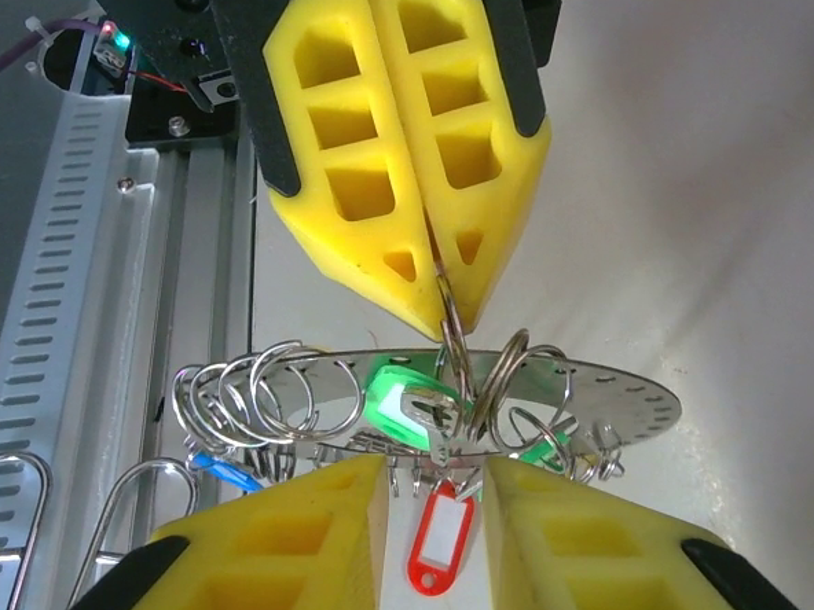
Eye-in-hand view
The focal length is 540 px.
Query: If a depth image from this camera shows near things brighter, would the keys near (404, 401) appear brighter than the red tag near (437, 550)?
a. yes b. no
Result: a
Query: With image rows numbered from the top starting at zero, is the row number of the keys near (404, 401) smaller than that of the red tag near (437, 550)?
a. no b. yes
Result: b
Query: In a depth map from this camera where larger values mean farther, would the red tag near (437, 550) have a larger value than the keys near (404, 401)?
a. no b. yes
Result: b
